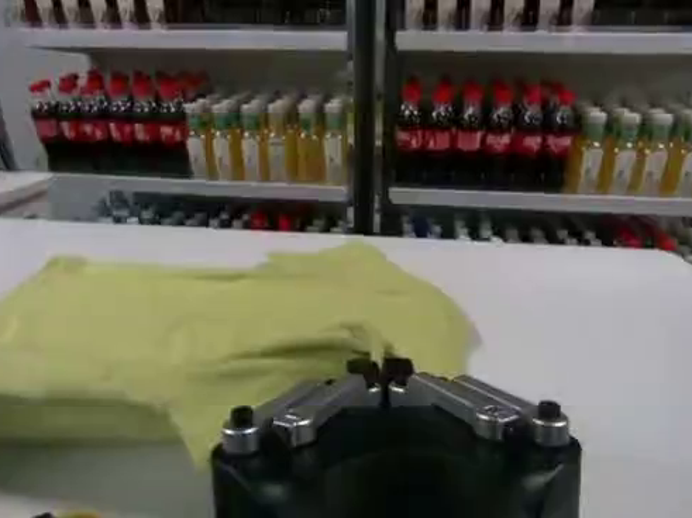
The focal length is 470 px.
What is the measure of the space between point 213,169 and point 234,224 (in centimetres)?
17.7

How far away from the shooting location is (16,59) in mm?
1843

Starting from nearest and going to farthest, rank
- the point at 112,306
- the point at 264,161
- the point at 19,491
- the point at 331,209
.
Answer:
the point at 19,491 < the point at 112,306 < the point at 264,161 < the point at 331,209

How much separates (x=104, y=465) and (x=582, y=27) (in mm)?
1168

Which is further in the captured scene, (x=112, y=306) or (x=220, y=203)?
(x=220, y=203)

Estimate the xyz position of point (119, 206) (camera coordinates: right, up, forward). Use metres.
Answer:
(-0.701, 0.163, 1.480)

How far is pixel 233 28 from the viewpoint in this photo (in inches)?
44.54

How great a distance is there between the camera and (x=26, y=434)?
0.339m

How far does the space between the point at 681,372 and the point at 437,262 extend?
0.299 meters

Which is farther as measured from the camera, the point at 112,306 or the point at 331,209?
the point at 331,209

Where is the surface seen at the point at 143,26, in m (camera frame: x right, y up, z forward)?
(-0.497, 0.572, 1.175)

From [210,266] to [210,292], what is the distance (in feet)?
0.221

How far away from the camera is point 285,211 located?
1.368 m

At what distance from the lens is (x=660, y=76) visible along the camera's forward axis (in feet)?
4.123

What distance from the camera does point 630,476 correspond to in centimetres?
30.3

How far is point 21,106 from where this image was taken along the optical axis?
1.904 m

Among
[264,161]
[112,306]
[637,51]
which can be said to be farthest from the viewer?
[264,161]

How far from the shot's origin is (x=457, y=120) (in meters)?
1.109

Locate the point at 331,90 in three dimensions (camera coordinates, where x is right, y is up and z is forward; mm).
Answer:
(-40, 503, 1409)

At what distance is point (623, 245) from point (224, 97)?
3.670 ft

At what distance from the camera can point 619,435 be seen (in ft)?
1.104

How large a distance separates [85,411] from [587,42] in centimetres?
112.0
